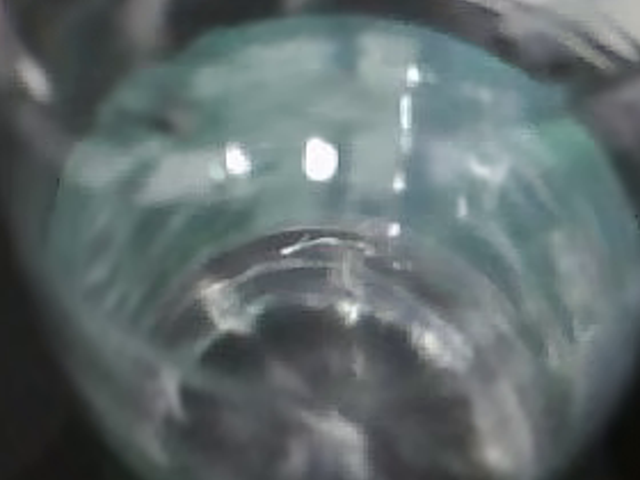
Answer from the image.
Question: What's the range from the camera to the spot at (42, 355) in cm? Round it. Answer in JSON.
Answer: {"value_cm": 17}

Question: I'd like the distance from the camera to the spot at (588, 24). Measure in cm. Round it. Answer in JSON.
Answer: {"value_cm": 21}

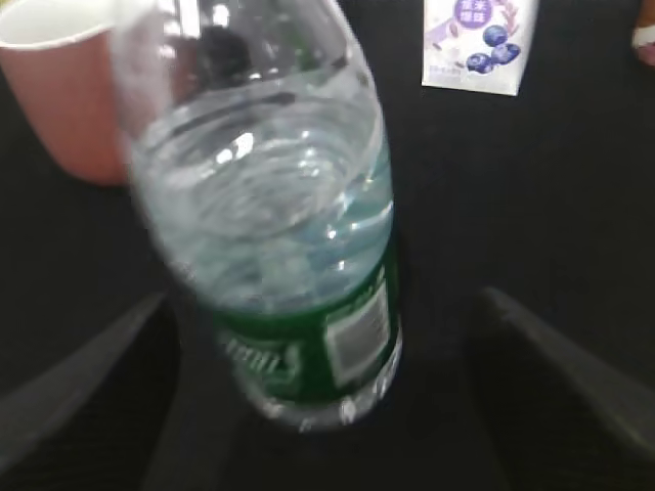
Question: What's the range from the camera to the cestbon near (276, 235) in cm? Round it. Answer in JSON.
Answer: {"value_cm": 10}

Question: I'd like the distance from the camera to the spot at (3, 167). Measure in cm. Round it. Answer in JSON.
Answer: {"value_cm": 27}

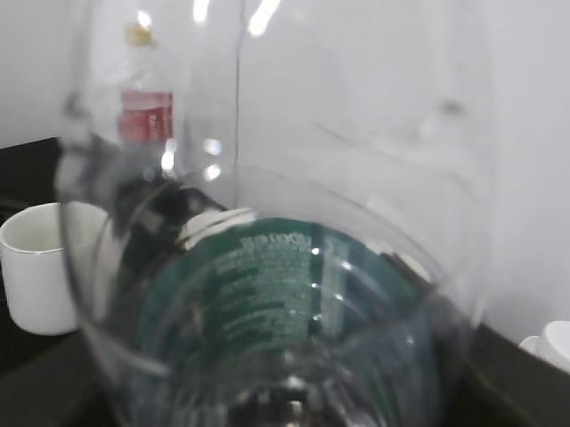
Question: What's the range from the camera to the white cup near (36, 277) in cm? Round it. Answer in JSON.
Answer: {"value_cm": 35}

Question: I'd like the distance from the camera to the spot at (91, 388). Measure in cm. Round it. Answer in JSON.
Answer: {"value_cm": 6}

